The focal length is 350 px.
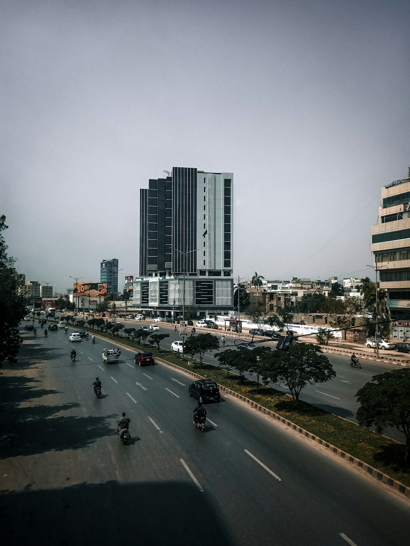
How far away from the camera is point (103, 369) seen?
3522 centimetres

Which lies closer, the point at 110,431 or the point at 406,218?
the point at 110,431

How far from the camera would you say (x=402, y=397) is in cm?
1255

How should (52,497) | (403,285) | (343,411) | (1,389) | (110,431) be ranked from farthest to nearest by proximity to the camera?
1. (403,285)
2. (1,389)
3. (343,411)
4. (110,431)
5. (52,497)

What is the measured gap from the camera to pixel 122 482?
12297 millimetres

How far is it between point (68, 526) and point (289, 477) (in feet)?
24.5

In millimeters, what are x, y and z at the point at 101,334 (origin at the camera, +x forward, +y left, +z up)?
(70562, 21087, -12493)

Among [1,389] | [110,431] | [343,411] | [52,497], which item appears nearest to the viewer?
[52,497]

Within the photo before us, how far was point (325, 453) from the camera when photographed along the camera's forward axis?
14.8m

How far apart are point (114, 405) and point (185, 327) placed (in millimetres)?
15978

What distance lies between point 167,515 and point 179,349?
34.0 m

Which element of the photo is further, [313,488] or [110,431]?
[110,431]

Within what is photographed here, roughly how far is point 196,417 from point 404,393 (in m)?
9.52

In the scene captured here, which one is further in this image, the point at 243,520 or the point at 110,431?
the point at 110,431

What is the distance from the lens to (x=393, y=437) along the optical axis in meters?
16.9

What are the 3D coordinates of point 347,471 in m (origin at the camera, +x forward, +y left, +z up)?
(13.20, -5.43, -7.60)

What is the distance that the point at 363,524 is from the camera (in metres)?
9.88

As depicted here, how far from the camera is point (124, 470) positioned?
1323 centimetres

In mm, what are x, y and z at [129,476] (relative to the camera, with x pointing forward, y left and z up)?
(12695, 2783, -7512)

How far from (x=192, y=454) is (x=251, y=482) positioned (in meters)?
3.25

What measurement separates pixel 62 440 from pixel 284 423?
1124cm

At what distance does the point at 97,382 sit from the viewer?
961 inches

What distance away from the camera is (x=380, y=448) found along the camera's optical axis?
1495 cm
